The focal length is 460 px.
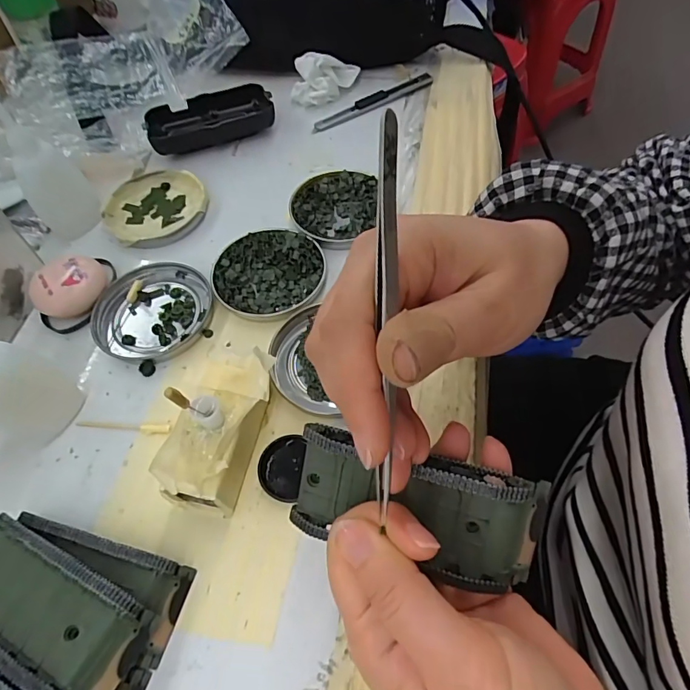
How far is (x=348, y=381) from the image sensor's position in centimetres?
14.0

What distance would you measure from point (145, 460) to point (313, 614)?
12.6 cm

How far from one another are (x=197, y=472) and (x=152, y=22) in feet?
1.732

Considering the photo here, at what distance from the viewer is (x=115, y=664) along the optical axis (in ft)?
0.643

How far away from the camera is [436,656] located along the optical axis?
137 millimetres

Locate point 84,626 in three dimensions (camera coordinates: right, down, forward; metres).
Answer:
(-0.112, 0.121, 0.198)

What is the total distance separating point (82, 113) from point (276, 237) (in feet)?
0.784

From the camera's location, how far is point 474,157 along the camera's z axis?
0.388 m

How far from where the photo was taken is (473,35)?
45.5 cm

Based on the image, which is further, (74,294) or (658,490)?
(74,294)

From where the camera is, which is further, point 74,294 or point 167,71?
point 167,71

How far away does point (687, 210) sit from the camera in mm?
273

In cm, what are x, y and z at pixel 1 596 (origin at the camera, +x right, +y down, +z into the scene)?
(-15.3, 11.2, 20.5)

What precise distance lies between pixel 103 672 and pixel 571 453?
35.5 cm

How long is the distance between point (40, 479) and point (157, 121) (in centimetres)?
31.4

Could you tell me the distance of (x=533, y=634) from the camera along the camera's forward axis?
0.170 meters

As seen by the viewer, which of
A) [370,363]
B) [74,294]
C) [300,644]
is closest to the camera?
[370,363]

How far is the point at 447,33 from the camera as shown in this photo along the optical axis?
46.4 cm

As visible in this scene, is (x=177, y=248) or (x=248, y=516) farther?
(x=177, y=248)

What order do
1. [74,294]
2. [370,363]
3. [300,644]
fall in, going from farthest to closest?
[74,294] → [300,644] → [370,363]

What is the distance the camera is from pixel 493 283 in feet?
0.523

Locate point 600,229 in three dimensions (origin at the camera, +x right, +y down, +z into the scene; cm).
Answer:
(12.2, -5.5, 22.0)

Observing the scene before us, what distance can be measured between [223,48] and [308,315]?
1.010ft
